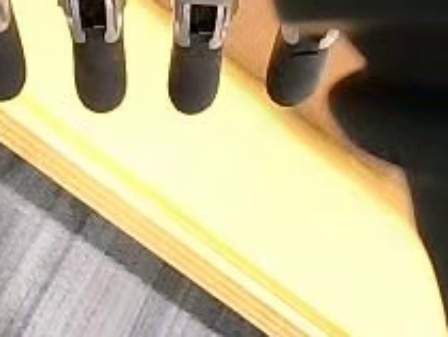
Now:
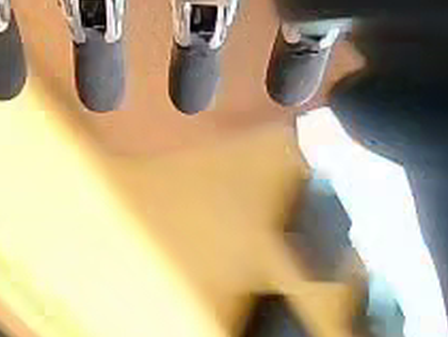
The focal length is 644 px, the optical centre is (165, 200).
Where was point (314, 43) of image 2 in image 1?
on the gripper
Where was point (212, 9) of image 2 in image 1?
on the gripper
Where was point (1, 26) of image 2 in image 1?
on the gripper
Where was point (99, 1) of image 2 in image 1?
on the gripper
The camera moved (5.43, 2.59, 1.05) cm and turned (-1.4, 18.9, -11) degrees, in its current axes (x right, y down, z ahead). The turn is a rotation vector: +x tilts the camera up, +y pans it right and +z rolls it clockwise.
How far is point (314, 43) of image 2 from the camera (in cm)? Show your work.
In image 1: it moves with the camera, so can't triangulate
Estimated depth ≈ 13.5 cm
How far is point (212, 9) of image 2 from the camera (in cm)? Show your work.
In image 1: it moves with the camera, so can't triangulate
Estimated depth ≈ 15.1 cm
